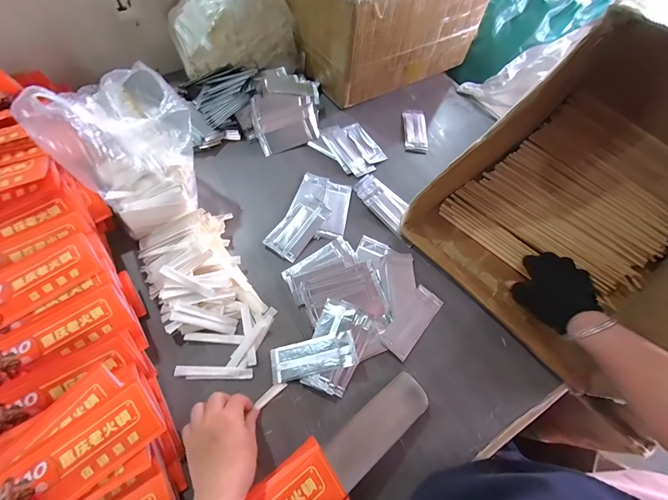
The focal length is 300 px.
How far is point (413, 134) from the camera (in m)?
0.680
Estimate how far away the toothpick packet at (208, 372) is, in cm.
42.8
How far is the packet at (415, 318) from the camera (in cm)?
47.7
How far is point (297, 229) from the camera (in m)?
0.529
